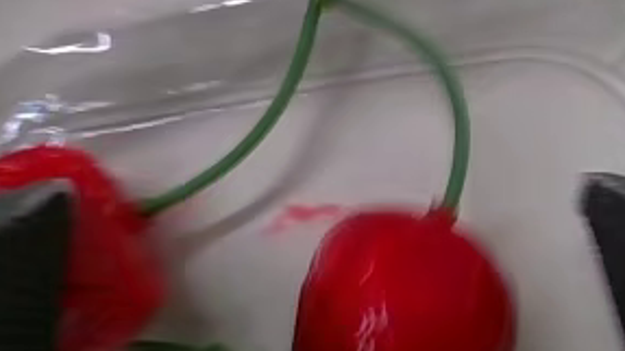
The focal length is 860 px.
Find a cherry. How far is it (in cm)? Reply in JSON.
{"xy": [408, 317], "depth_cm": 9.2}
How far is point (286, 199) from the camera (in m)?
0.122
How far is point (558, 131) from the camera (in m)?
0.119
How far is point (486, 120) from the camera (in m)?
0.120
